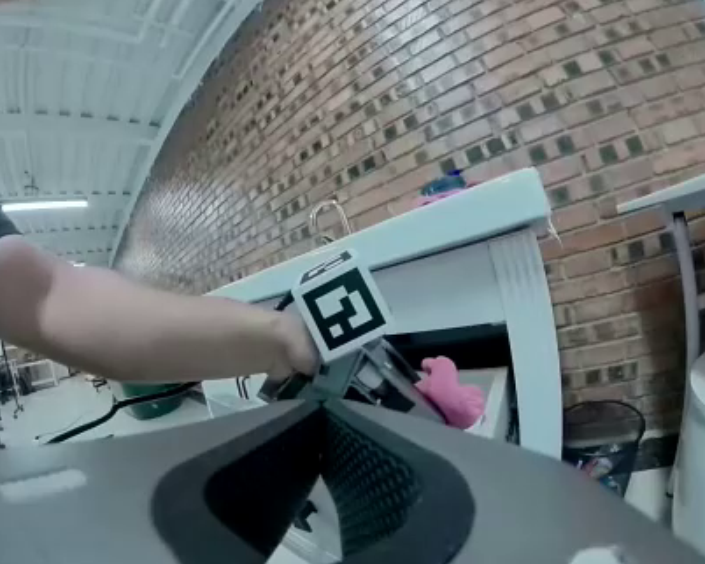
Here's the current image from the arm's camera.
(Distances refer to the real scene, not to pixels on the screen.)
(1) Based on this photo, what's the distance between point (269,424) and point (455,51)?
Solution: Point (269,424) and point (455,51) sit about 98.3 centimeters from each other.
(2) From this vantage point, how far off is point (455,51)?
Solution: Relative to the camera, point (455,51) sits at a depth of 62.7 centimeters.
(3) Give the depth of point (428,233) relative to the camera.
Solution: The range from the camera to point (428,233) is 28.1 centimeters.
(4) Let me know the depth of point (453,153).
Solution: Point (453,153) appears at a camera distance of 70.5 centimeters.
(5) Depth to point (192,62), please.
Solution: From the lens, point (192,62) is about 137.4 centimeters away.
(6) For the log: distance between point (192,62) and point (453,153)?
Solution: The vector from point (192,62) to point (453,153) has a length of 202.5 centimeters.
